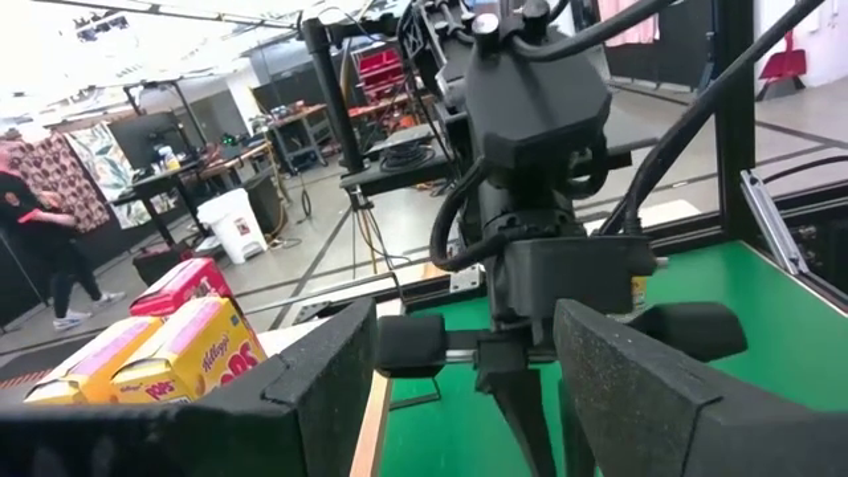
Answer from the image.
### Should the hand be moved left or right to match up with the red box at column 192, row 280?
left

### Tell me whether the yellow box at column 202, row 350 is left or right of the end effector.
left

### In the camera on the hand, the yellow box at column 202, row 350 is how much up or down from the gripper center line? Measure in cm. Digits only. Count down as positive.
9.3

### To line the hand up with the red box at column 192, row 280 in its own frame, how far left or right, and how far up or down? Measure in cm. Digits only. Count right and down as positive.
(-21.5, 10.2)

